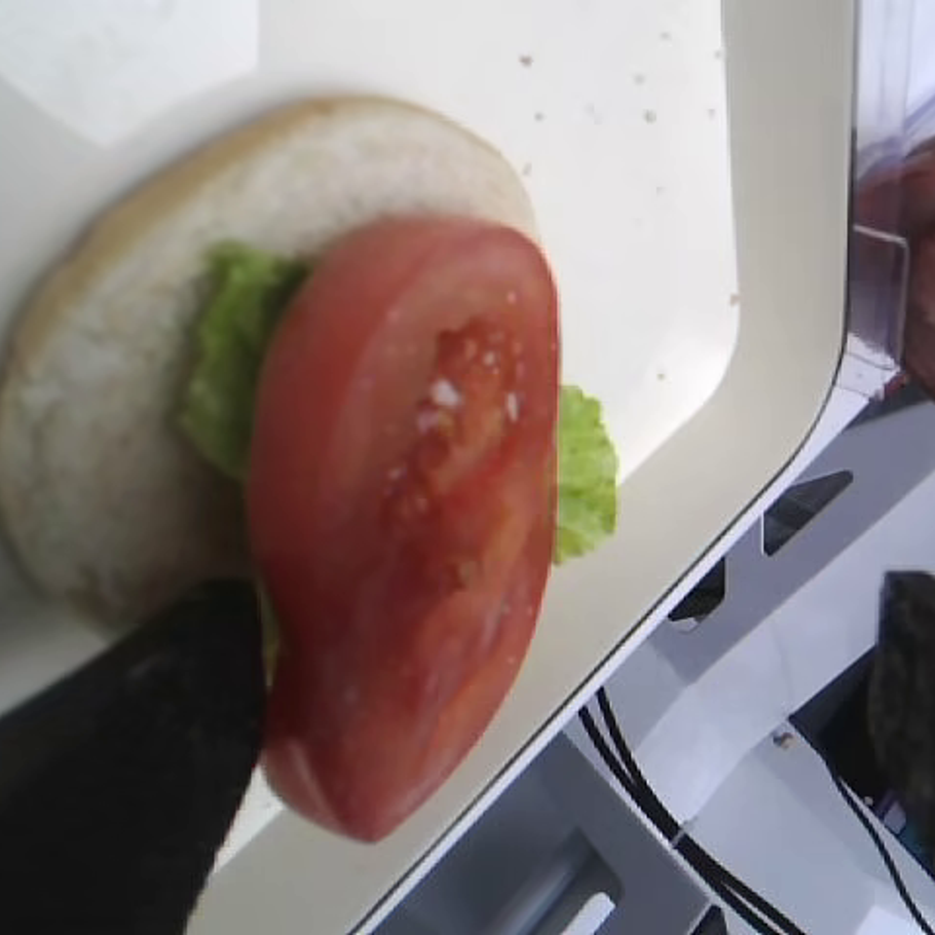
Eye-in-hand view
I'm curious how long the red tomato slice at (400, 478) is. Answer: about 3.1 inches
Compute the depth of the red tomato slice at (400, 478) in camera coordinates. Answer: about 4.5 inches
